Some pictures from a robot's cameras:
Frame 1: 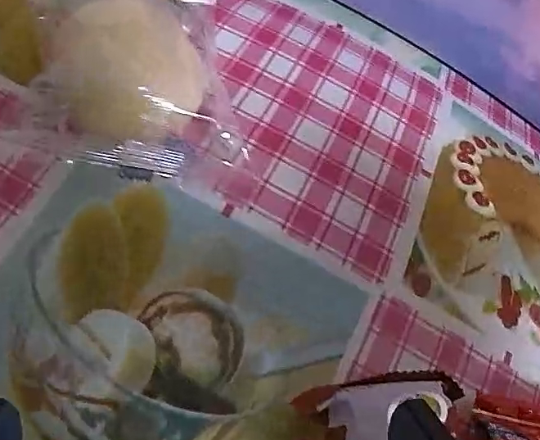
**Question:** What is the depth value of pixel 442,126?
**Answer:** 230 mm from the camera.

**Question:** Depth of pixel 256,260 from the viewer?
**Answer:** Around 173 mm.

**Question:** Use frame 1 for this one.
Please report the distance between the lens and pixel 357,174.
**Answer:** Estimated at 203 mm.

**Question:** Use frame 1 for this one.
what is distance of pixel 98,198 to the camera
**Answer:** I'd estimate 169 mm.

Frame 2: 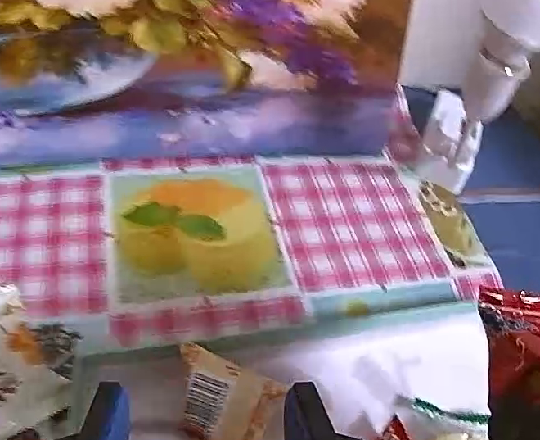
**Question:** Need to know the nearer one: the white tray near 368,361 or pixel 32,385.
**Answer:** Pixel 32,385, I think.

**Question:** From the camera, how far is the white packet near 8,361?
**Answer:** Maybe 243 mm.

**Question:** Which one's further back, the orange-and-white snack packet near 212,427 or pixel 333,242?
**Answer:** The more distant is pixel 333,242.

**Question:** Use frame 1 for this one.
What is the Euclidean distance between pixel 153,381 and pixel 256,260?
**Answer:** approx 55 mm

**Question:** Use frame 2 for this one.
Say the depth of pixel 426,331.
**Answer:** About 324 mm from the camera.

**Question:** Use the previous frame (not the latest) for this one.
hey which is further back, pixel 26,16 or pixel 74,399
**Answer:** It would be pixel 26,16.

